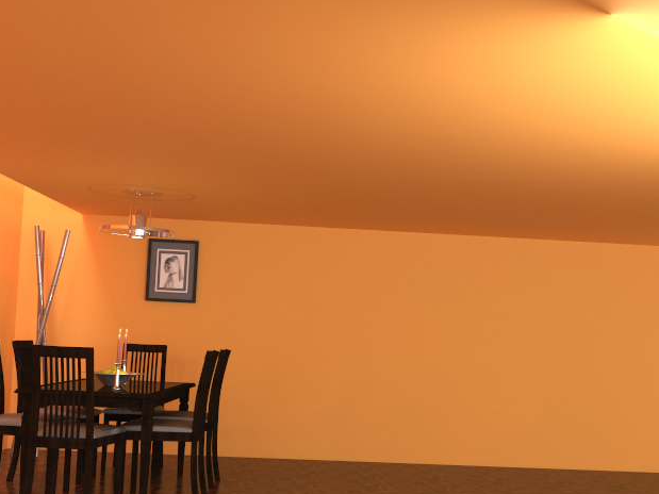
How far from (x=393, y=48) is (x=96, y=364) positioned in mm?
4871

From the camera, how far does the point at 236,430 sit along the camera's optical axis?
6.90 m

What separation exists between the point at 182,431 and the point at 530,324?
3091 mm

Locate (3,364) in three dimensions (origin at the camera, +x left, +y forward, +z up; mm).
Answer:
(2270, 6773, -829)

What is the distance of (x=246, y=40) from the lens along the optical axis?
2715 mm

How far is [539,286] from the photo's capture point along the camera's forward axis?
275 inches

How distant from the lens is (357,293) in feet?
23.0

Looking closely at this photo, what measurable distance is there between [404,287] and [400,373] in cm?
63

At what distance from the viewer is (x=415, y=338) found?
22.8ft

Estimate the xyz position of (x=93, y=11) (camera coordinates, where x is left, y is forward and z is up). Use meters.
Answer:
(0.61, 2.56, 0.61)

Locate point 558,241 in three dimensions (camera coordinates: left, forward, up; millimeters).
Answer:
(-1725, 7025, 46)

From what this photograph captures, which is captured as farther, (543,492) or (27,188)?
(27,188)

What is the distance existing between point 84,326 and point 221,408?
3.79 feet

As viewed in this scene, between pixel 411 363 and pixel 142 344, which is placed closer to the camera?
pixel 142 344

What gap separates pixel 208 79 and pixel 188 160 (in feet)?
4.95

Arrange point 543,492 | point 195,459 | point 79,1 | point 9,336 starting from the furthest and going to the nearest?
1. point 9,336
2. point 543,492
3. point 195,459
4. point 79,1

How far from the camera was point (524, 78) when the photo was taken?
9.46 feet

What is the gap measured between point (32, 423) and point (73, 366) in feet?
1.08

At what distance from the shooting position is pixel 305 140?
399 cm

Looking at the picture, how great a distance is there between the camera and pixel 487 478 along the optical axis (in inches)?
245

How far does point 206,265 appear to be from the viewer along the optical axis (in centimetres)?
702

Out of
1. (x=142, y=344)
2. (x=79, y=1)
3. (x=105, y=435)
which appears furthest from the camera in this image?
(x=142, y=344)

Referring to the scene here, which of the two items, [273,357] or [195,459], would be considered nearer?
[195,459]
